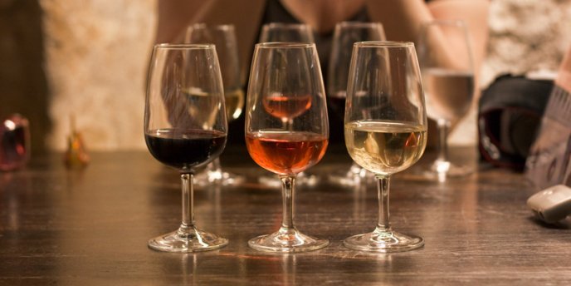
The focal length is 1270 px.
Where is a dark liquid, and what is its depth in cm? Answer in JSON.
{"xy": [185, 147], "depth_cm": 97.1}
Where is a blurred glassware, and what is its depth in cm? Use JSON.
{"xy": [231, 90], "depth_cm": 130.6}
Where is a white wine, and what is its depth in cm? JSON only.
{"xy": [385, 145], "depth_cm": 95.3}
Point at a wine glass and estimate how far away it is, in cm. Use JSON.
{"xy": [294, 140], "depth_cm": 95.3}
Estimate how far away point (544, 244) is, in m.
0.97
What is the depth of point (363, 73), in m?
0.97
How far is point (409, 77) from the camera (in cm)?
96.2
